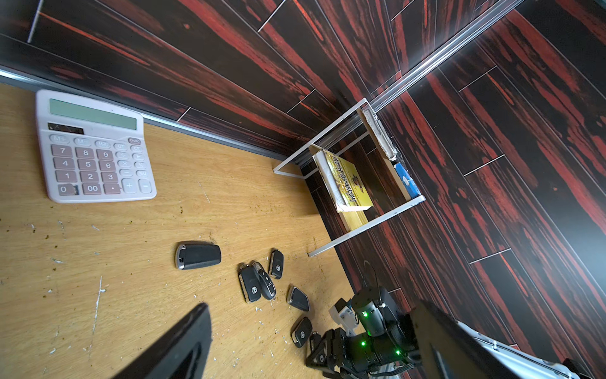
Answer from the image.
How far is the black car key at pixel x=266, y=285 displaced sideways from the gripper fingers in centimetres?

left 9.4

how far forward along the gripper's axis is the black car key at pixel x=266, y=285 relative to the finger tips
(Unit: centimetres) Leave out the unit.

25.7

